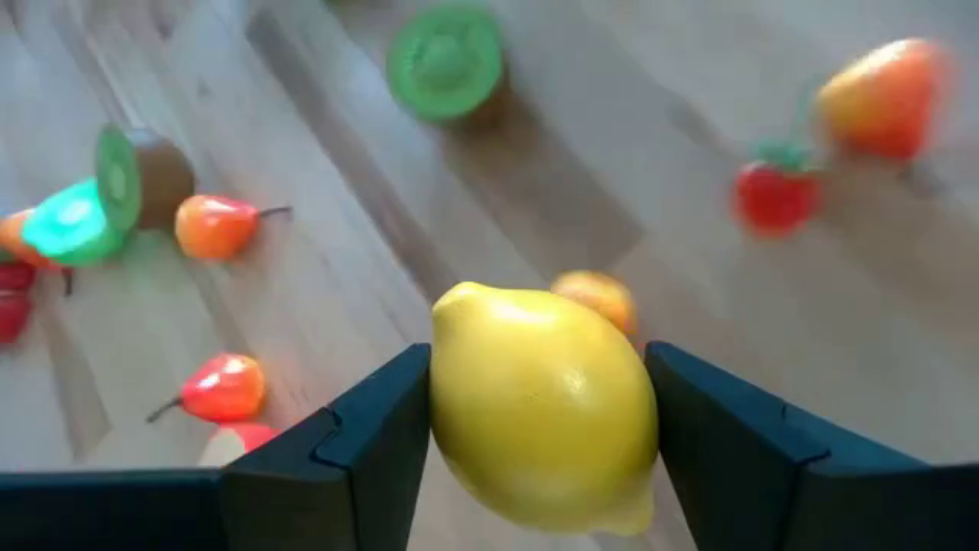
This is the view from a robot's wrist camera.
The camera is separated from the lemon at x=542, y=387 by 3 inches.
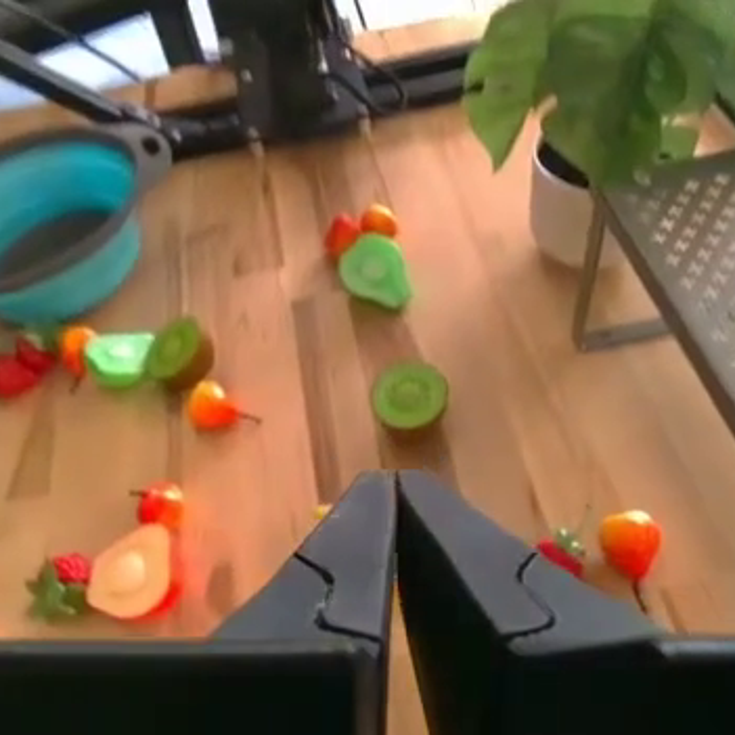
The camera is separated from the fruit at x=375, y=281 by 20 inches.
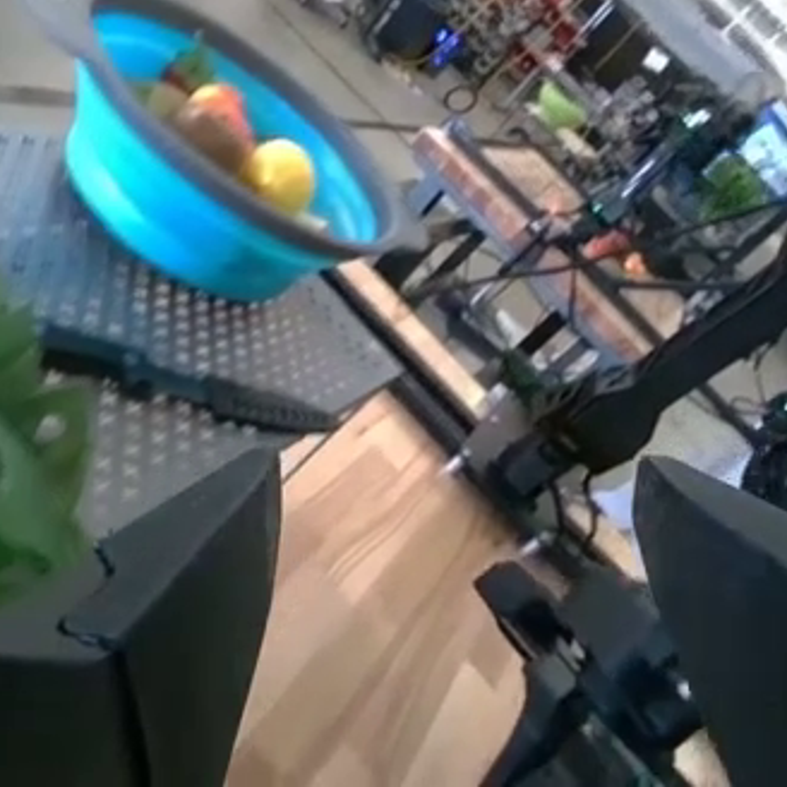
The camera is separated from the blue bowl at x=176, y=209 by 14 inches.
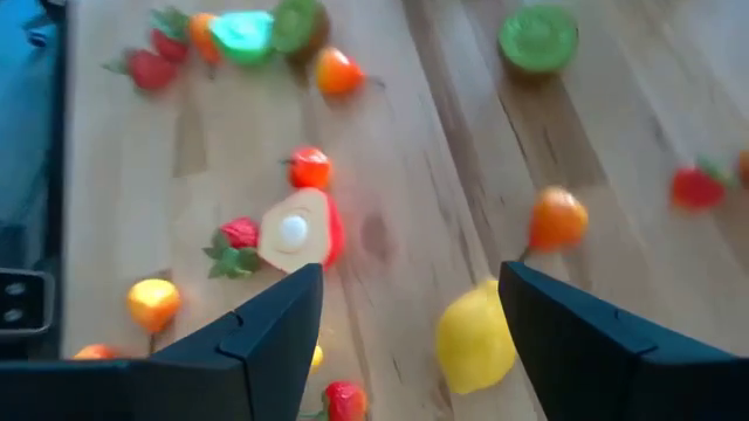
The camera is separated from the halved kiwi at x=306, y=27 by 11 inches.
